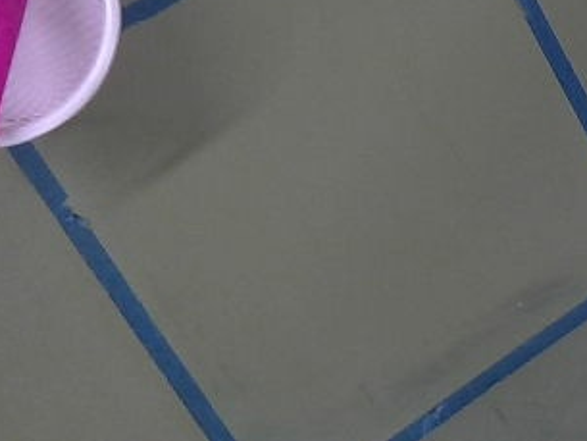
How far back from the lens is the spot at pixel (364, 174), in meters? 0.43m.
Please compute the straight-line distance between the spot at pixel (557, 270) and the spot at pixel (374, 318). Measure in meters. 0.10m.
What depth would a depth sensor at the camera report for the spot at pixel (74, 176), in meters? 0.41m.
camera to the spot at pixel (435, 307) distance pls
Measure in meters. 0.45m.
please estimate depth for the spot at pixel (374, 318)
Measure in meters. 0.44m.
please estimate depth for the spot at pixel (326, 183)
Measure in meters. 0.43m.
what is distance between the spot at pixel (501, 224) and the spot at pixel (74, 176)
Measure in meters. 0.21m.
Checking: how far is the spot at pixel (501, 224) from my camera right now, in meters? 0.45m.
